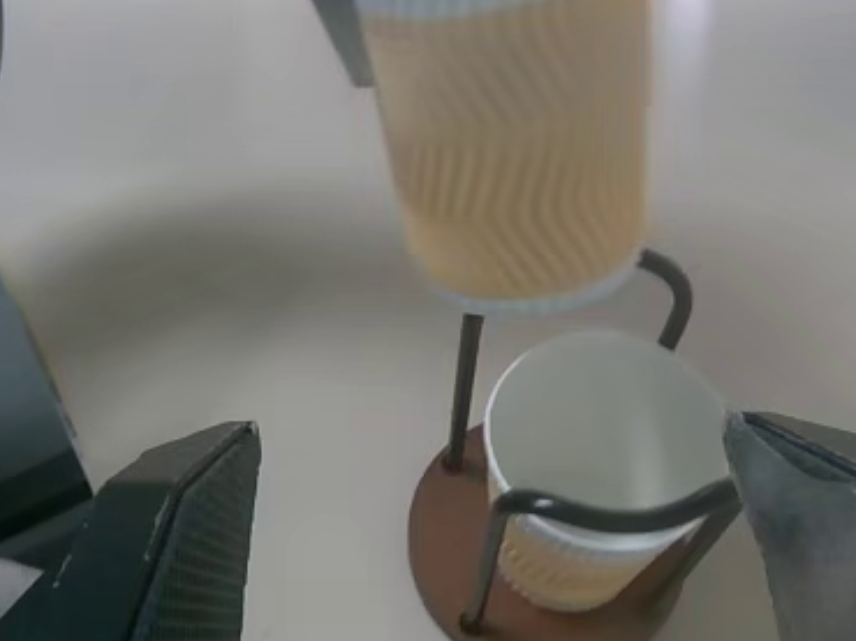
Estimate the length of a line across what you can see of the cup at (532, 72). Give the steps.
Physical size ≈ 5.6 cm
Edge pixels: (377, 101), (648, 51)
Size in the image = √((648 - 377)² + (101 - 51)²) = 276 px
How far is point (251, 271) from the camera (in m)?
0.407
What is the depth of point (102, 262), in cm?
40.7
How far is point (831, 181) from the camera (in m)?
0.445
